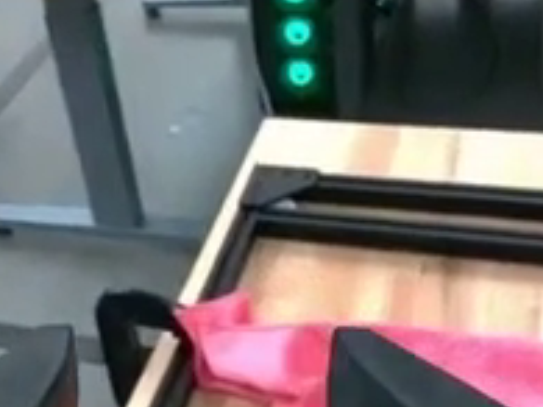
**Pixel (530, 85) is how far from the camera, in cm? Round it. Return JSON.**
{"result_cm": 254}

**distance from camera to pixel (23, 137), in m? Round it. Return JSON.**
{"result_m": 2.66}

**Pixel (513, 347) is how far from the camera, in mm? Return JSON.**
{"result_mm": 646}

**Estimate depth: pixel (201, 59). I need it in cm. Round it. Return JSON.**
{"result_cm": 287}

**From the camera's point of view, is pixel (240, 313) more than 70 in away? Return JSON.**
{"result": false}

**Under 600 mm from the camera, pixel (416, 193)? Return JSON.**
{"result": false}

